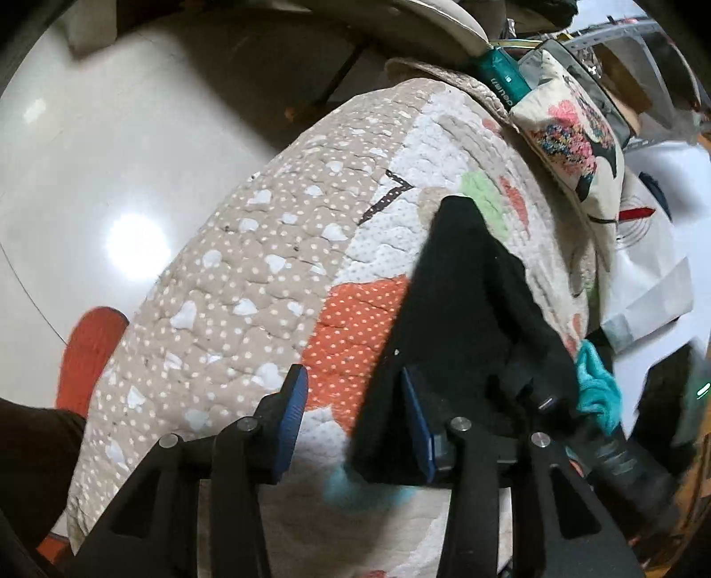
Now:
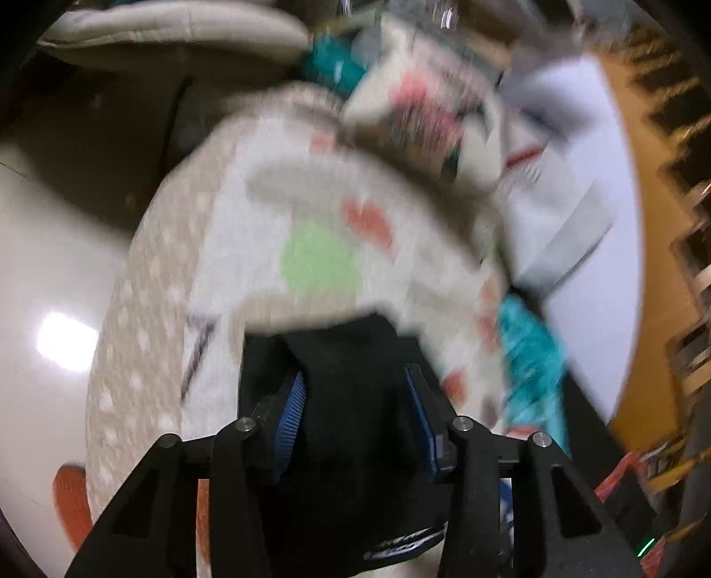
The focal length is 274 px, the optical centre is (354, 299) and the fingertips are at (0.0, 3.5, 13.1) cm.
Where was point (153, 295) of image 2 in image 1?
[353, 146]
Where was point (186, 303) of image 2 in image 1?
[388, 161]
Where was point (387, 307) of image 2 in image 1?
[524, 268]
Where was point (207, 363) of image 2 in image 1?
[395, 210]
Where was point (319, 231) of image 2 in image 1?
[485, 180]
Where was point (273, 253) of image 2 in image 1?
[456, 173]
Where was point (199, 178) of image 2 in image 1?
[400, 100]
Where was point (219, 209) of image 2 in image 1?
[420, 123]
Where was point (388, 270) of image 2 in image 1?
[522, 245]
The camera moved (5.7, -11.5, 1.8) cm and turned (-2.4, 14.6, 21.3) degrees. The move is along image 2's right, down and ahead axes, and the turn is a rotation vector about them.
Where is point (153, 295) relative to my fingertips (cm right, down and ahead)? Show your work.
In image 1: (353, 146)
Lens distortion: too large to triangulate
Depth by eye ≈ 16.9 cm
Right of the camera ≈ -15.5 cm
Down from the camera ≈ -0.2 cm
From the fingertips = (right, down, depth) − fingertips = (-15.5, -0.2, 16.9) − (0.0, 3.5, 13.1) = (-15.5, -3.7, 3.8) cm
If I closed now, would that point be between the fingertips? no
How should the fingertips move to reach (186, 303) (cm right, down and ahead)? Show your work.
In image 1: (388, 161)
Lens distortion: too large to triangulate
Depth by eye ≈ 17.5 cm
Right of the camera ≈ -12.4 cm
Down from the camera ≈ 0.3 cm
From the fingertips = (right, down, depth) − fingertips = (-12.4, 0.3, 17.5) − (0.0, 3.5, 13.1) = (-12.4, -3.2, 4.4) cm
If I closed now, would that point be between the fingertips? no
